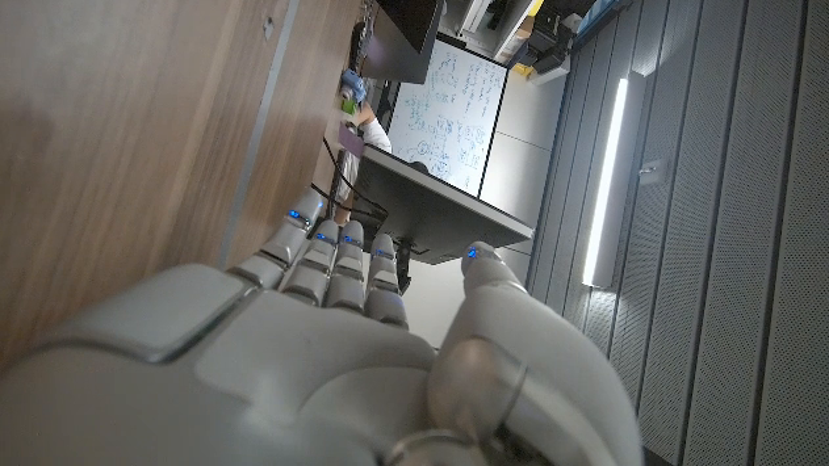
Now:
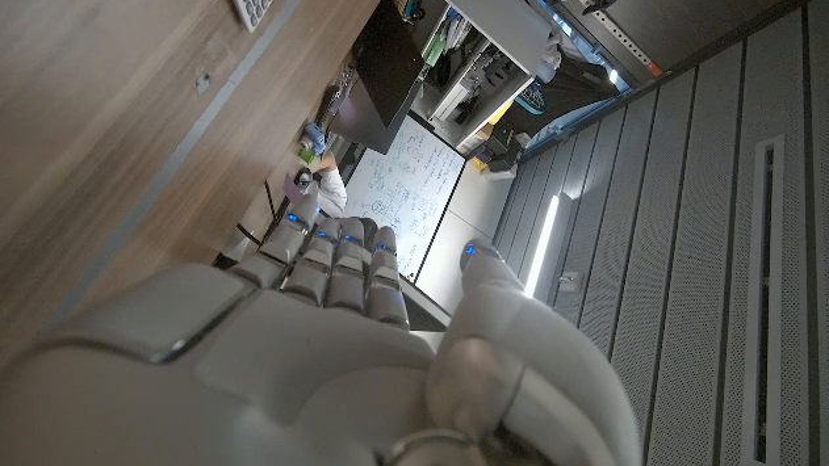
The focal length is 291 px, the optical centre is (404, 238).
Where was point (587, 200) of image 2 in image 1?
[667, 70]
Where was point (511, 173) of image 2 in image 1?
[564, 69]
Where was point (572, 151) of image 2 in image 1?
[639, 17]
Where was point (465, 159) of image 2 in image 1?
[507, 68]
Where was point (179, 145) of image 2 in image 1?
[262, 97]
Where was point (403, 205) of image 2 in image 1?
[449, 139]
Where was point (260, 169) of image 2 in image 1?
[318, 125]
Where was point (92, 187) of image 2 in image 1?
[219, 141]
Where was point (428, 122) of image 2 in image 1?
[459, 39]
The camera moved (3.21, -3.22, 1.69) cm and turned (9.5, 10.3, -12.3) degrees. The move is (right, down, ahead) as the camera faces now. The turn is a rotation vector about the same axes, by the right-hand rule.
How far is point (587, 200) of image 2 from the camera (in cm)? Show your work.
In image 1: (667, 70)
Lens distortion: small, but non-square pixels can throw off triangulation
Depth by eye ≈ 193.5 cm
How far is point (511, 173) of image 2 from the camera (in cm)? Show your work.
In image 1: (564, 69)
Lens distortion: small, but non-square pixels can throw off triangulation
Depth by eye ≈ 241.6 cm
